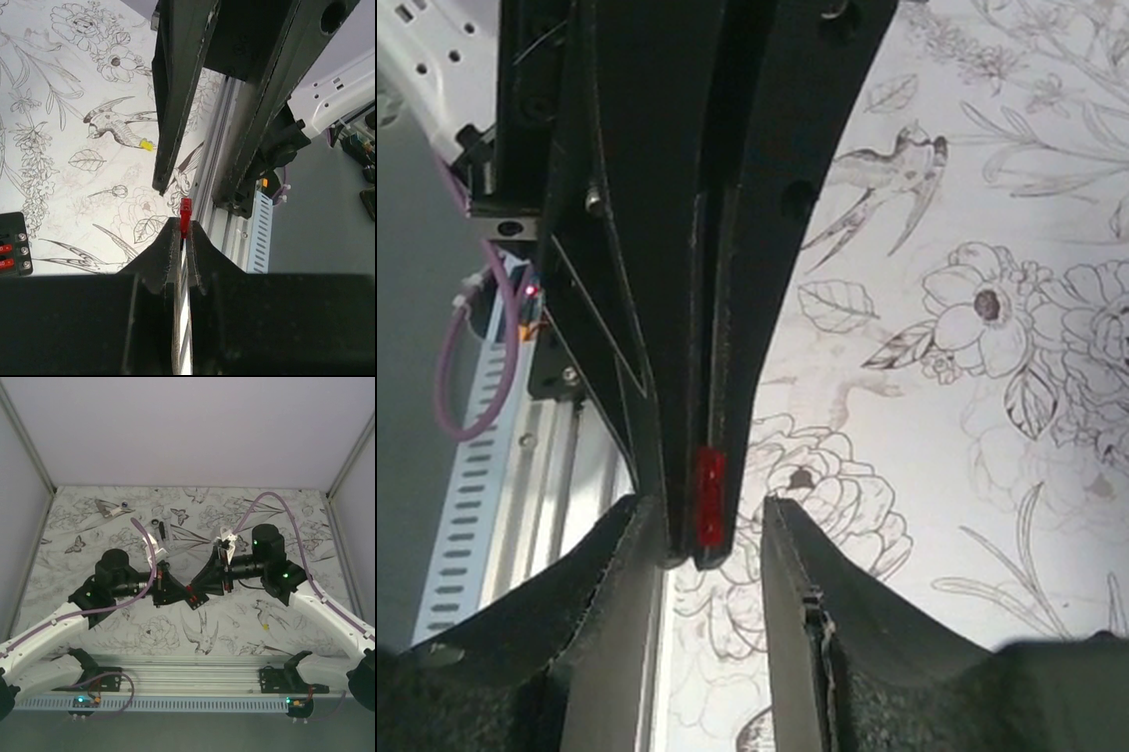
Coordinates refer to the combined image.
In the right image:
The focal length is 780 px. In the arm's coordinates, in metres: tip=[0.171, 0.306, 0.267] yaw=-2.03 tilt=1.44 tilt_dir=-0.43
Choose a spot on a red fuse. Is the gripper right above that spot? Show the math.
Red fuse: at (707, 495)
Going straight down, the gripper lands at: (718, 556)
Offset right in the image: about -0.001 m
Offset up in the image: about 0.011 m
Image right, in the arm's axes = (cos(yaw), sin(yaw)) = (cos(-2.03), sin(-2.03)) = (-0.443, -0.896)
Image up, in the arm's axes = (-sin(yaw), cos(yaw)) = (0.896, -0.443)
Move = offset right * image right + offset up * image up = -0.001 * (-0.443, -0.896) + 0.011 * (0.896, -0.443) = (0.010, -0.004) m
New position = tip + move = (0.171, 0.306) + (0.010, -0.004) = (0.181, 0.302) m
Length of the move = sqrt(0.010^2 + (-0.004)^2) = 0.011 m
Lined up (within 0.02 m)? 0.011 < 0.02, so yes
